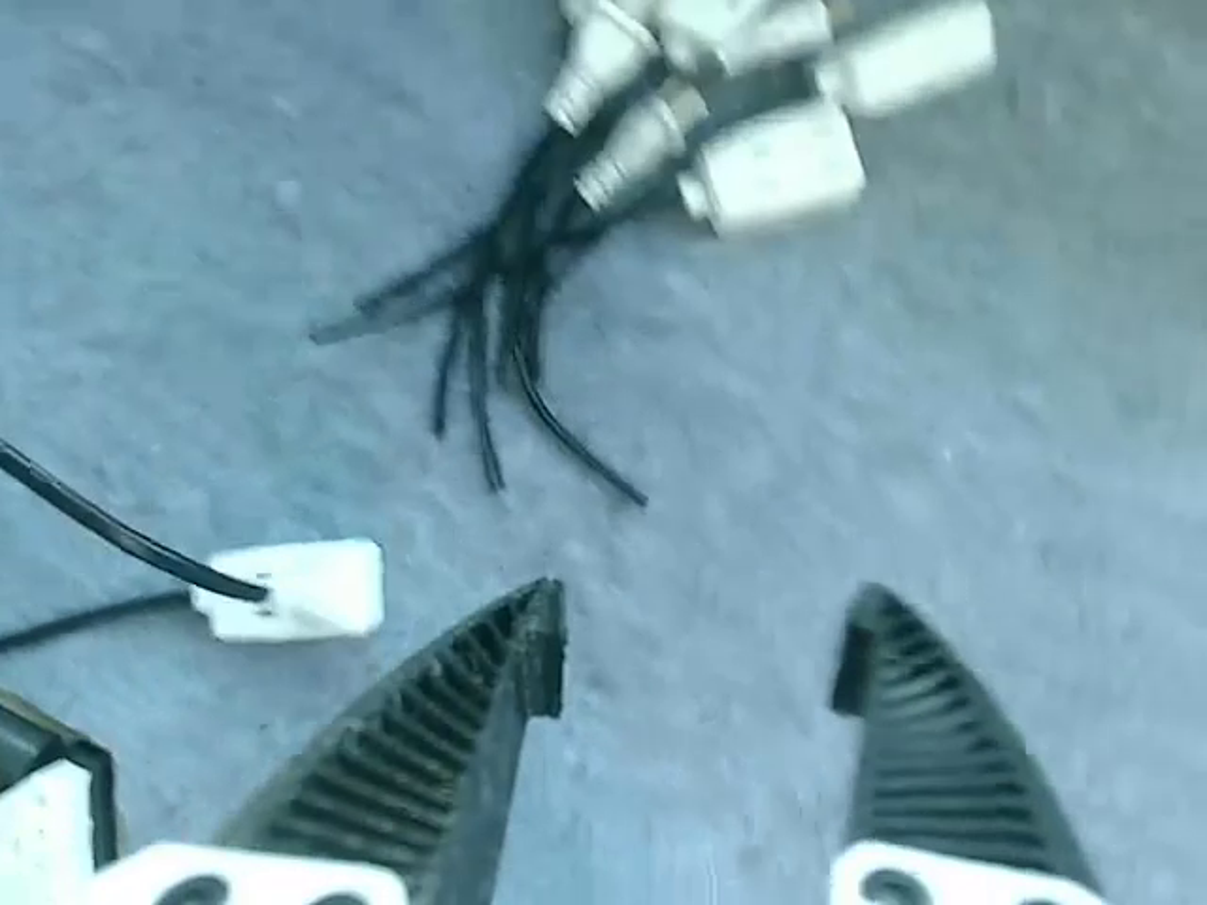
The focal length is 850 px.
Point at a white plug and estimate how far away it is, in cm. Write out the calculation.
Location: (329, 594)
Edges: (285, 546), (292, 640)
Apparent size = sqrt((292 - 285)**2 + (640 - 546)**2) = 94 px
True size ~ 3.0 cm
Distance = focal length * true size / apparent size = 850 * 3.0 / 94 = 27.1 cm
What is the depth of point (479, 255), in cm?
28.8
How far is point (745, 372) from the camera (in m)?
0.289
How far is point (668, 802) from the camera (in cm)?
28.6
